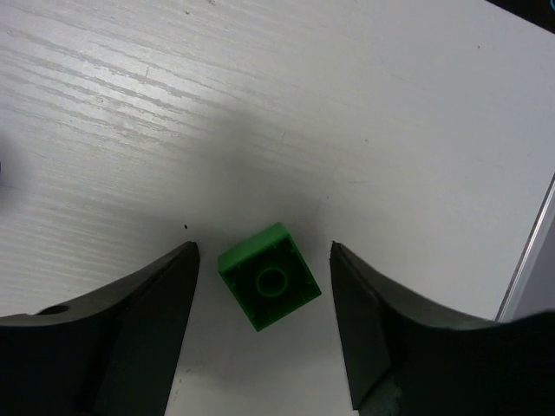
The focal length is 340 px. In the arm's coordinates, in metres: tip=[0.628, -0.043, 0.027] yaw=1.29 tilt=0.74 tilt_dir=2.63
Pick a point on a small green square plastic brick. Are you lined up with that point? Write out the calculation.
Small green square plastic brick: pixel (264, 272)
Spot straight below the gripper: (263, 250)
Error right in the picture ≈ -0.001 m
Error up in the picture ≈ -0.008 m
Picture right, in the arm's axes = (cos(yaw), sin(yaw)) = (cos(1.29), sin(1.29)) = (0.277, 0.961)
Picture up, in the arm's axes = (-sin(yaw), cos(yaw)) = (-0.961, 0.277)
Move = error right × picture right + error up × picture up = -0.001 × (0.277, 0.961) + (-0.008) × (-0.961, 0.277) = (0.007, -0.003) m
New position = tip + move = (0.628, -0.043) + (0.007, -0.003) = (0.635, -0.046) m
Length of the move = √(0.007² + (-0.003)²) = 0.008 m
Lined up (within 0.02 m)? 0.008 < 0.02, so yes
